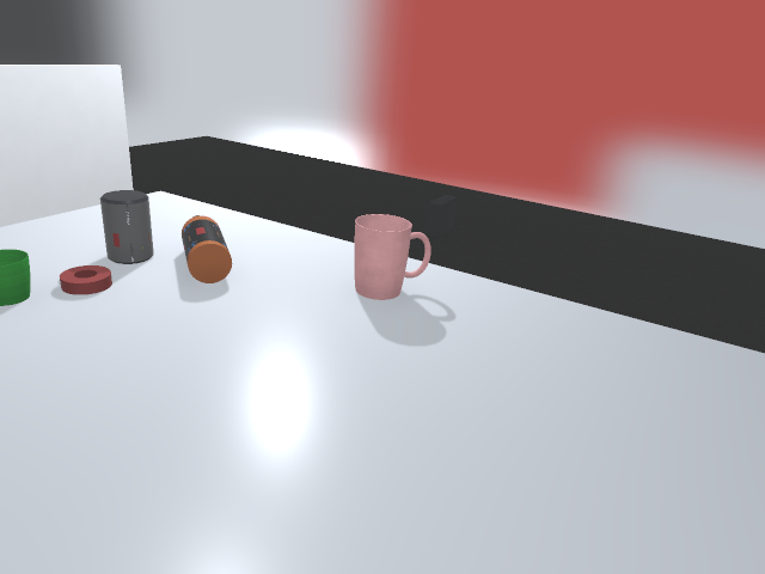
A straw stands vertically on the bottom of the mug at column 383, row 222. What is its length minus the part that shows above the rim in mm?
114
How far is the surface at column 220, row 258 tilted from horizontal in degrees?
90
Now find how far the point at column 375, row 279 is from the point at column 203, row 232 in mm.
297
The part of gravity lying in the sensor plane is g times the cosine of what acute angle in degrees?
24
